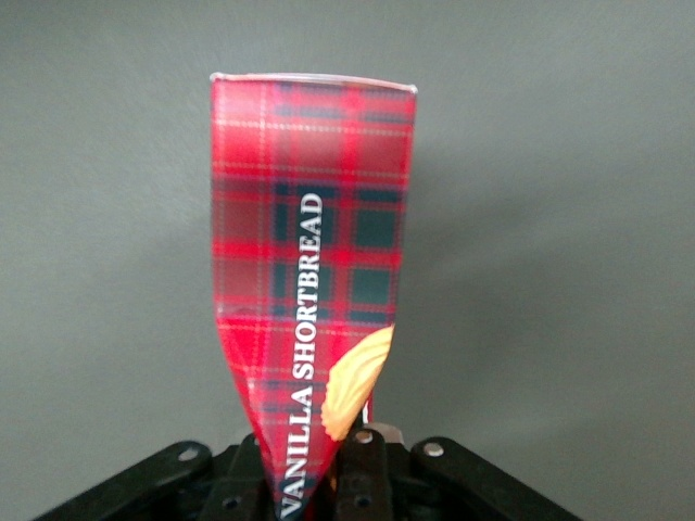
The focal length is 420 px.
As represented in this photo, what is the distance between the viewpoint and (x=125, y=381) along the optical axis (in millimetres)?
286

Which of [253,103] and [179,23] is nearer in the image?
[253,103]

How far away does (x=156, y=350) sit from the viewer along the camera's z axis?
0.282 meters

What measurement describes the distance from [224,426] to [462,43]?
291mm

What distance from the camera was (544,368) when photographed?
0.288 m

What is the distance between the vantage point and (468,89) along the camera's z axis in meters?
0.249

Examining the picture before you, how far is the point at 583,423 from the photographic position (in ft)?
0.973

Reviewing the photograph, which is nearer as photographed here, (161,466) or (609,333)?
(161,466)

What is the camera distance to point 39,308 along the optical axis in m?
0.274

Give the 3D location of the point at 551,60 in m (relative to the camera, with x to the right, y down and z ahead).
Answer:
(0.118, -0.122, 0.247)

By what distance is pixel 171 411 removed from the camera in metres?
0.291

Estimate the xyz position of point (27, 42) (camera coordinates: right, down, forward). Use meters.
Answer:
(-0.185, -0.128, 0.241)

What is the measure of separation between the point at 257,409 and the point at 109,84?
24.2 cm

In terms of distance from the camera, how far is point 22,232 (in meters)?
0.264

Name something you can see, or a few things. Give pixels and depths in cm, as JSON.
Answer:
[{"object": "box", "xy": [316, 250], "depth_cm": 8.4}]

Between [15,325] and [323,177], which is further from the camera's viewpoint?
[15,325]

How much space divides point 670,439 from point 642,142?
0.210 meters

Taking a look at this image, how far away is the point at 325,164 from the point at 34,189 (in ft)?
0.856
